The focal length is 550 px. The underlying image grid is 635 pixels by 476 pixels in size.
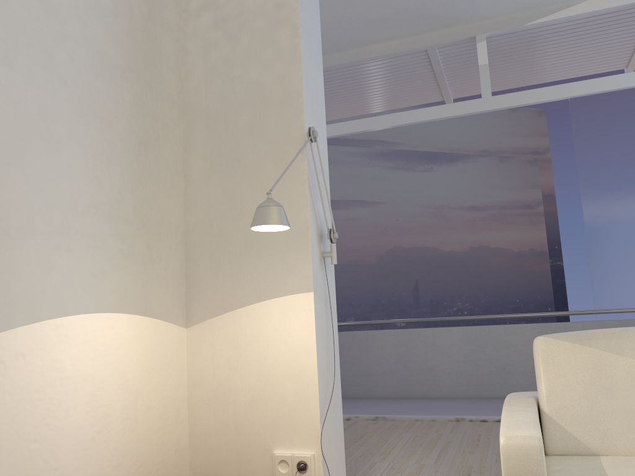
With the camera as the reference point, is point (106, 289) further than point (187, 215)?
No

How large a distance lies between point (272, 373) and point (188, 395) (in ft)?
1.59

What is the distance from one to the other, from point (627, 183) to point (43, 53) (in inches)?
173

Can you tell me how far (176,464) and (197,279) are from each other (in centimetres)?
90

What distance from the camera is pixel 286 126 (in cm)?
279

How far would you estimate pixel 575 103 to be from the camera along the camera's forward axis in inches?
188

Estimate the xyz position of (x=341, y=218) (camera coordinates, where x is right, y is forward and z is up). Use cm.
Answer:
(44, 978, 35)

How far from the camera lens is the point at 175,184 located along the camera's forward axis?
288 centimetres

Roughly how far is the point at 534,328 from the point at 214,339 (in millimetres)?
4037

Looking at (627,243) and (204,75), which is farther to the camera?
(627,243)

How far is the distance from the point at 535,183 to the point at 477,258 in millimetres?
2235

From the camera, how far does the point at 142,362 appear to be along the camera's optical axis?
2.49 m

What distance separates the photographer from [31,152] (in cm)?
202

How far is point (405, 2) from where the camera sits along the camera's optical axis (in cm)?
470

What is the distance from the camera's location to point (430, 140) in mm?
11196

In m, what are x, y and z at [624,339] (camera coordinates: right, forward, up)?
(1.26, 2.26, -0.42)

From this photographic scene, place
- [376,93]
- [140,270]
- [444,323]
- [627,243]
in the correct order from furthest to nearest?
1. [444,323]
2. [376,93]
3. [627,243]
4. [140,270]

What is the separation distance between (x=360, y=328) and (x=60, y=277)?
7.82m

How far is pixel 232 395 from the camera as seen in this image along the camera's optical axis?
2.71m

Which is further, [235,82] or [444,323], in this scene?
[444,323]

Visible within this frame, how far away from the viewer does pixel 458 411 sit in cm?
506

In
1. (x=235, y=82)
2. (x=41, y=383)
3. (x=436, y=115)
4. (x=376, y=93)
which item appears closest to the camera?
(x=41, y=383)

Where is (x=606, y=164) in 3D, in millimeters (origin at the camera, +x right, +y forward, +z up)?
(2440, 4638, 620)
